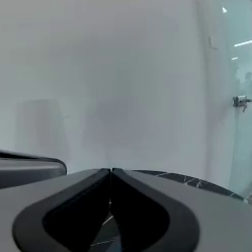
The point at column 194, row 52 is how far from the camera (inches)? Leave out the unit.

35.2

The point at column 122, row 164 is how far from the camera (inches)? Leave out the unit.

31.2

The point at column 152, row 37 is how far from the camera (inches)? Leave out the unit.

29.8

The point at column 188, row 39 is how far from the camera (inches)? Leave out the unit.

33.9

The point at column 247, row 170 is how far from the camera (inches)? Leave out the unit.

47.1

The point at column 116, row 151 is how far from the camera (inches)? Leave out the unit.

30.3

